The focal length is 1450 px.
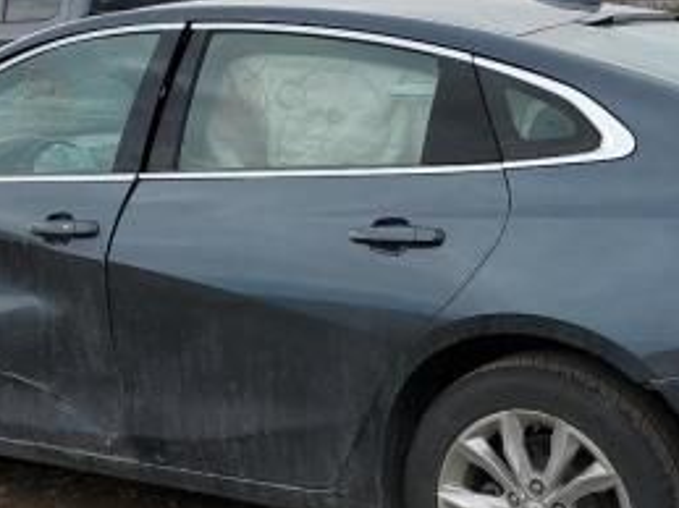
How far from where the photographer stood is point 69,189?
14.3 ft

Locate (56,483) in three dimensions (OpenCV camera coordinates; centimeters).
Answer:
(-98, 80, 509)

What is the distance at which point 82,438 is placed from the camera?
171 inches

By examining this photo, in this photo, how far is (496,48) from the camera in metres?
3.72

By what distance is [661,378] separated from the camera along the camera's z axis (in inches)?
128

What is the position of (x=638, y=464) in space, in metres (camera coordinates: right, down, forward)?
(0.69, 0.49, 3.30)

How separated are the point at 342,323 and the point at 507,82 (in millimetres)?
738

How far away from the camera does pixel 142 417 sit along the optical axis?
4187 mm

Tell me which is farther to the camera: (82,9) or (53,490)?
(82,9)

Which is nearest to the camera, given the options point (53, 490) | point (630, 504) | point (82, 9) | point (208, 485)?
point (630, 504)

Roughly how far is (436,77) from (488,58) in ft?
0.49

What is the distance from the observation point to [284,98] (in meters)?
4.06

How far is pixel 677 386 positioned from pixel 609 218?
43 cm

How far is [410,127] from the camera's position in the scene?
3.78m

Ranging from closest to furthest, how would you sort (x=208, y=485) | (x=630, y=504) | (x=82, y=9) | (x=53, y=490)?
(x=630, y=504) < (x=208, y=485) < (x=53, y=490) < (x=82, y=9)

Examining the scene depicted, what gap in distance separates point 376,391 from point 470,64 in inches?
34.2

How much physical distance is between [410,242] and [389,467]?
1.99ft

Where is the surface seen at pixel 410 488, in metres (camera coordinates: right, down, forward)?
(0.18, 0.61, 3.72)

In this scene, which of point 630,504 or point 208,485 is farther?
point 208,485

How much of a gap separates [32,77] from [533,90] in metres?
1.74

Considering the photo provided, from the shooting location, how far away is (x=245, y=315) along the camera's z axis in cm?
391

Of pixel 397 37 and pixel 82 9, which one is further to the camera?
pixel 82 9

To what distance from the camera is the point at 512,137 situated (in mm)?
3615
